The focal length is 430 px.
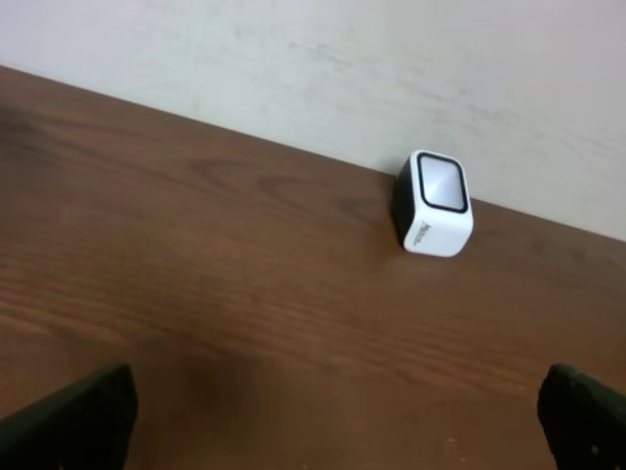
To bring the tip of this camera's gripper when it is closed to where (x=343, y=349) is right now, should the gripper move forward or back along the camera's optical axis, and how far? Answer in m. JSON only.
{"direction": "forward", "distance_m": 0.323}

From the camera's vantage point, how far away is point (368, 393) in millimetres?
393

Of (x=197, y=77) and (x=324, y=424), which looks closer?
(x=324, y=424)

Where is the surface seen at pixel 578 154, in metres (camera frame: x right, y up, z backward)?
(0.417, 0.126, -0.640)

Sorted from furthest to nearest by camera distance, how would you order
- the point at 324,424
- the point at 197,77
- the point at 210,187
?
the point at 197,77 > the point at 210,187 > the point at 324,424

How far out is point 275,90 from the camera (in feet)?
1.885

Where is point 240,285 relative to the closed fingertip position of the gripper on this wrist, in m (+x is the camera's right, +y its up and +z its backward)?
(-0.077, -0.017, -0.339)

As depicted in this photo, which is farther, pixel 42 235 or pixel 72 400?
pixel 42 235

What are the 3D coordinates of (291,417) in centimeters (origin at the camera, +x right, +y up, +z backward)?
(-1.8, -15.3, -35.7)

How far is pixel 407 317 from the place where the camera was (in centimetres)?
47.3

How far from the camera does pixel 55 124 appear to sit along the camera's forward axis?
1.676 ft

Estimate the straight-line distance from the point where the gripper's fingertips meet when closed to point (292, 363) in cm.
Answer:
30.8

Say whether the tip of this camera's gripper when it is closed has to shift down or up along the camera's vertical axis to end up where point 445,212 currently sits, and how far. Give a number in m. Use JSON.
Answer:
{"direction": "up", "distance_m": 0.063}

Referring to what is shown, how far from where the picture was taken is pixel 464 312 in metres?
0.507

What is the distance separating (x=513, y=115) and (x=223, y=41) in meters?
0.410

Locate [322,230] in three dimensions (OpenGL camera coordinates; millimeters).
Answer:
(13, 6, -529)

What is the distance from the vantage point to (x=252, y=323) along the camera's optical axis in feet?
1.338

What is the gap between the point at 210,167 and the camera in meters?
0.544

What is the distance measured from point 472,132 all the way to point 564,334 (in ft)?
1.012

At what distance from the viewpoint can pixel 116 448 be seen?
0.090 m

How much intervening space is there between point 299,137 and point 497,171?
1.053 ft

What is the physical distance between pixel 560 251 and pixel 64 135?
2.388ft

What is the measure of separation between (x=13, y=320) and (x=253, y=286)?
199mm

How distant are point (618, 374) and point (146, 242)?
0.588 metres

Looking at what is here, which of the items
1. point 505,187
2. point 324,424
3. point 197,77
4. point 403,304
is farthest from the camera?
point 505,187

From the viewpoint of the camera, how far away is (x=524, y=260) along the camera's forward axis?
623 millimetres

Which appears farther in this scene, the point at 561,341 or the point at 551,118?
the point at 551,118
